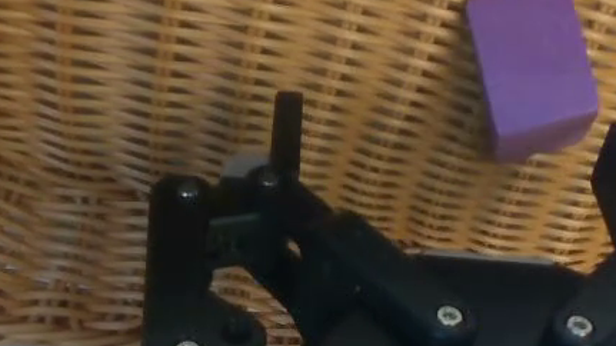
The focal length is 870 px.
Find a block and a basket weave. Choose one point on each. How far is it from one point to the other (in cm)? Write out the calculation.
Block: at (530, 63), depth ≈ 24.9 cm
Basket weave: at (79, 67), depth ≈ 26.3 cm
Difference across the image ≈ 13.3 cm
Depth difference = 26.3 - 24.9 = 1.4 cm
Distance = √(difference across the image² + depth difference²) = √(13.3² + 1.4²) = 13.4 cm
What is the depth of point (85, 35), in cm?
25.7
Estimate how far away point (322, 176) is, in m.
0.294
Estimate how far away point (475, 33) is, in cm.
25.2
